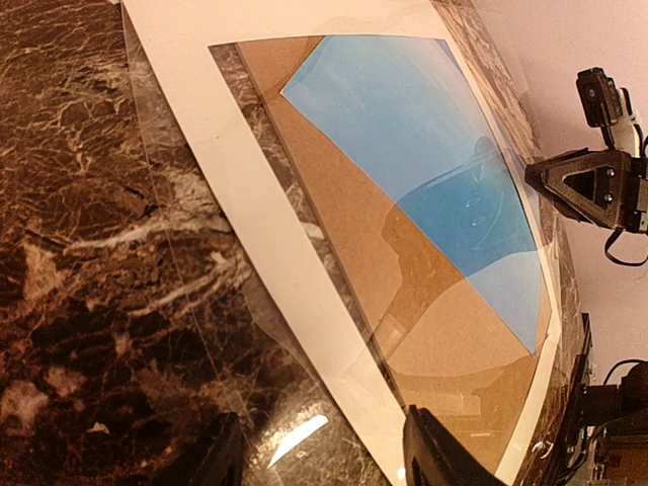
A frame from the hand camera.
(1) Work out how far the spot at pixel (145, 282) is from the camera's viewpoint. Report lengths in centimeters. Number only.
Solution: 9.0
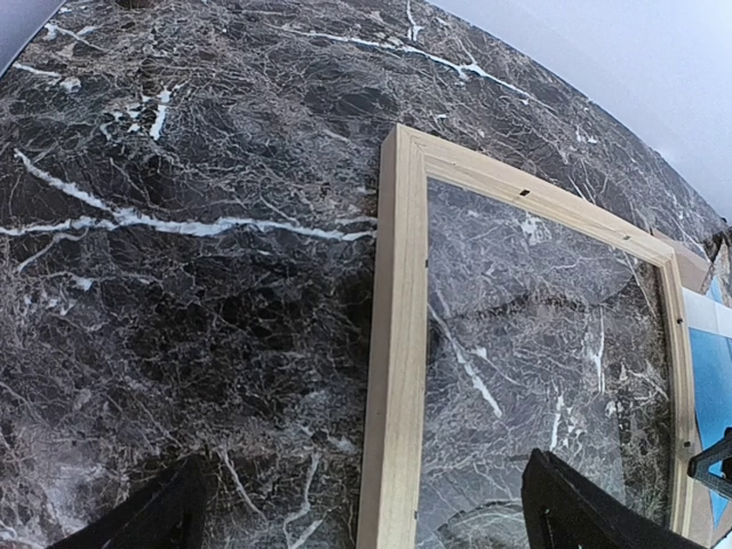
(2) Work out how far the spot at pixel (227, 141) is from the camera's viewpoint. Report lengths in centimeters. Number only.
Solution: 20.8
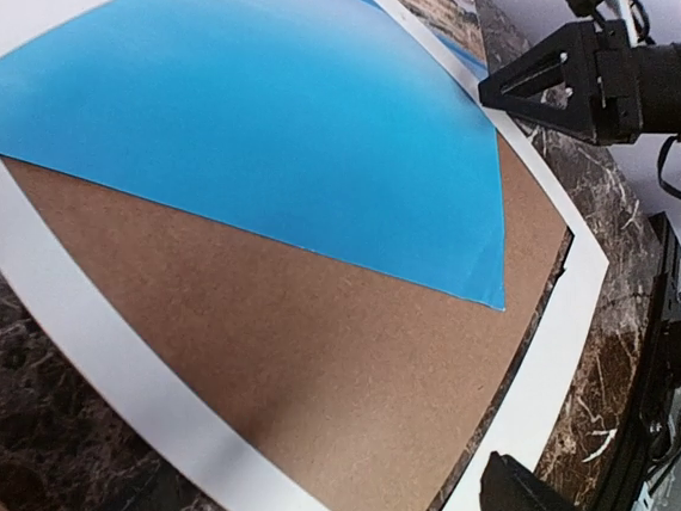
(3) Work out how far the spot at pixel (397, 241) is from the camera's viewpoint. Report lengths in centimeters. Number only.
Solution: 19.9
